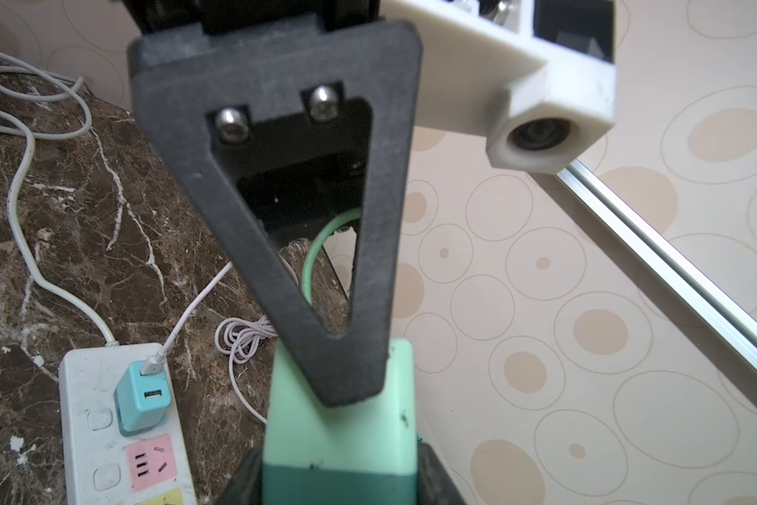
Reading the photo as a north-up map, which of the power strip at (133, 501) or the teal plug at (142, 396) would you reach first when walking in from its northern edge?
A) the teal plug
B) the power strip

A)

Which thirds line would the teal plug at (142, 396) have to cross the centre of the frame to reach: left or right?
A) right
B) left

A)

